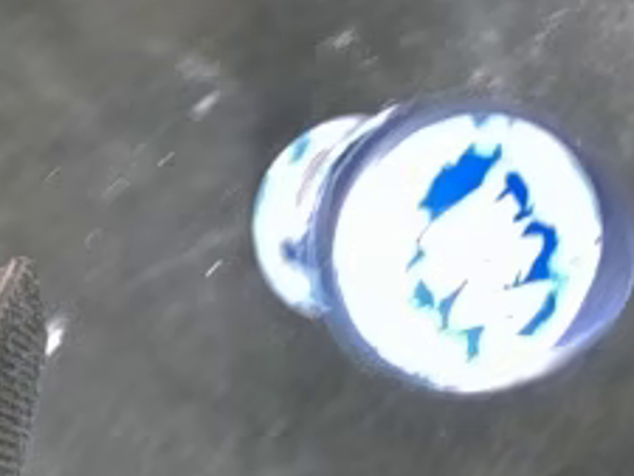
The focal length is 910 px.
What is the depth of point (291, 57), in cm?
21.8
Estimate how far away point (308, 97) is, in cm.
22.1
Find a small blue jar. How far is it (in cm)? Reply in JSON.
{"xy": [443, 232], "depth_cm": 14.7}
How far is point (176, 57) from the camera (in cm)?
21.3
